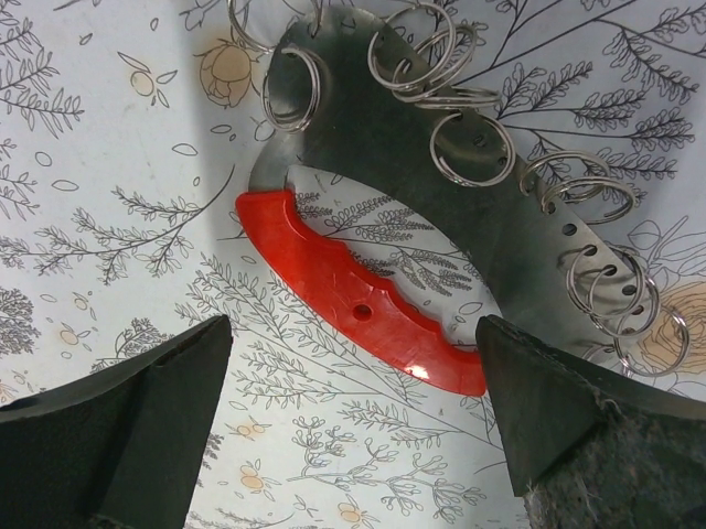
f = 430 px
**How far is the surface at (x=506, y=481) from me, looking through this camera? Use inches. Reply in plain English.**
7.9 in or so.

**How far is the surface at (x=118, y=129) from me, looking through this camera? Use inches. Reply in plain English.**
5.8 in or so.

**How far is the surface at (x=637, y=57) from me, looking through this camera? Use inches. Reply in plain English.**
4.3 in or so.

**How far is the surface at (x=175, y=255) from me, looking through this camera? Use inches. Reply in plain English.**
6.7 in or so.

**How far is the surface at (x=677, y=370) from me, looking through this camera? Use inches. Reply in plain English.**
6.1 in or so.

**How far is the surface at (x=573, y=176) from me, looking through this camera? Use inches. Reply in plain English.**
5.0 in or so.

